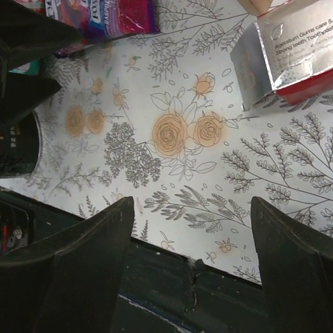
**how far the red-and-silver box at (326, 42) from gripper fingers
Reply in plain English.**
About 11.2 cm.

